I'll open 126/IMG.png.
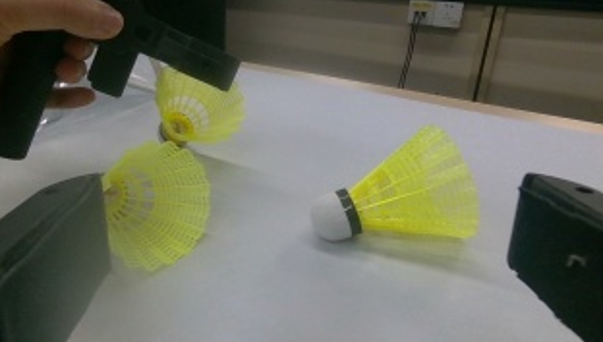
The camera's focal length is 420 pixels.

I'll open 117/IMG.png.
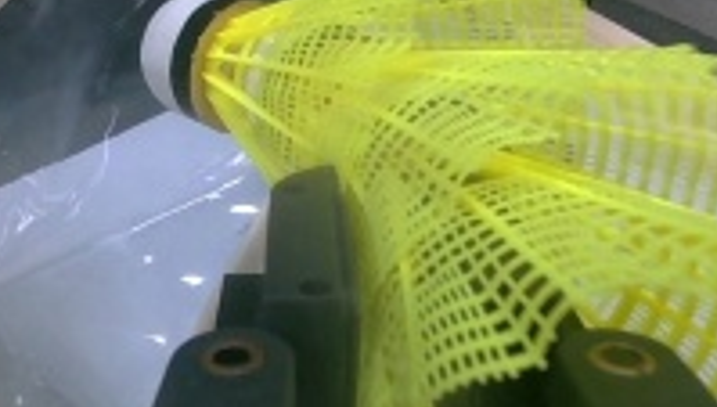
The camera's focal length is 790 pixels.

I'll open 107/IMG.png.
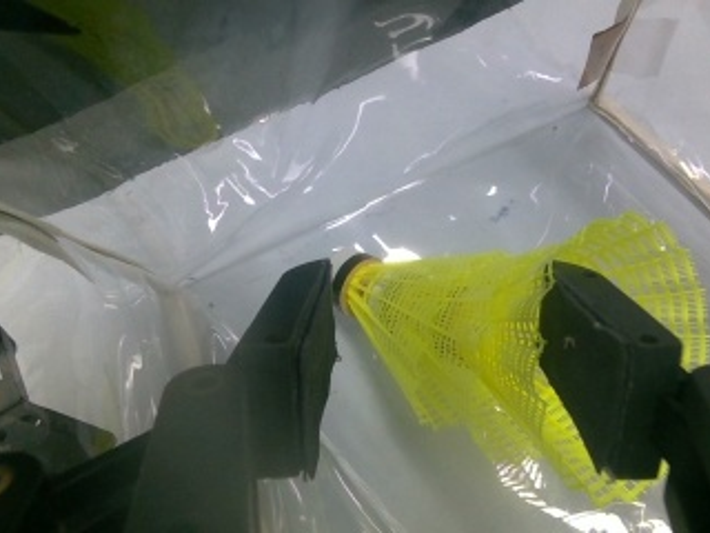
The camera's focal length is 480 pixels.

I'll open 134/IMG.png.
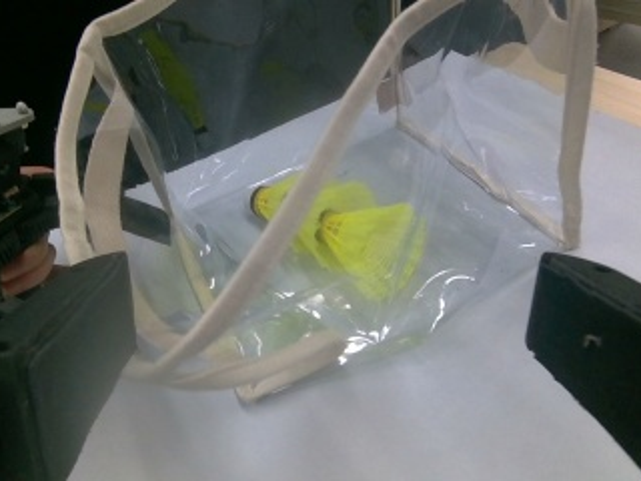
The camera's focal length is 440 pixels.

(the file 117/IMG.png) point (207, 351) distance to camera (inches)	2.9
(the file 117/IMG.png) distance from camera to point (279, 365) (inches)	2.8
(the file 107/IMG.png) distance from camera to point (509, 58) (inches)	10.8
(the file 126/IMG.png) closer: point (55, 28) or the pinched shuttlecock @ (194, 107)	point (55, 28)
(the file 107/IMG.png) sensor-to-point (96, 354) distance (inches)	8.8
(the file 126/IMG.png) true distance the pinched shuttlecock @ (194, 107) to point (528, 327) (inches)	9.5
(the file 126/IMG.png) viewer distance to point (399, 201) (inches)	8.8
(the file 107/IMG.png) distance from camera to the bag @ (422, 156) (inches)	9.9
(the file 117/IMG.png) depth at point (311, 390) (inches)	3.1
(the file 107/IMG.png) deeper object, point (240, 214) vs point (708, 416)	point (240, 214)
